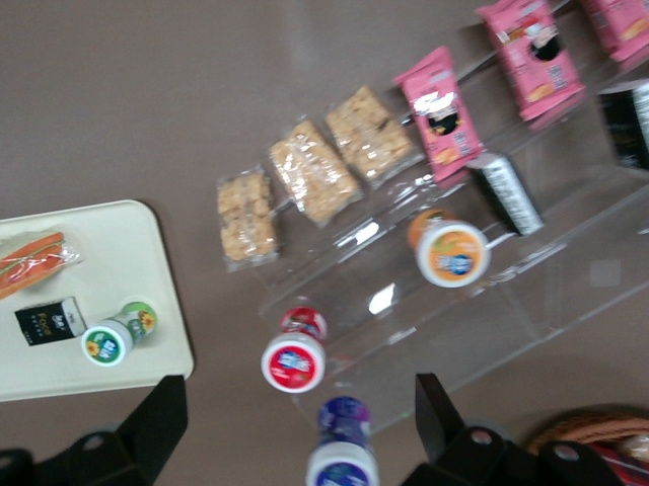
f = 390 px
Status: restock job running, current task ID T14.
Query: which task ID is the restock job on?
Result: The restock job is on task T14.
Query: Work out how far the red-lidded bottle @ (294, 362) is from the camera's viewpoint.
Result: 35.2cm
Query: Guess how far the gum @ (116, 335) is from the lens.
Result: 46.0cm
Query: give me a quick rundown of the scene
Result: Packaged snacks, small bottles and dark boxes are set out on and around a clear tiered stand on a grey-brown surface. A pale tray on the left holds a few items, including a bag of carrots. The black gripper fingers are at the bottom, with part of a woven basket in the corner.
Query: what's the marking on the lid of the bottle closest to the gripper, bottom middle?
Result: It has a round blue label on a white lid.
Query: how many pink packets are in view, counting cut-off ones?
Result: Three pink packets
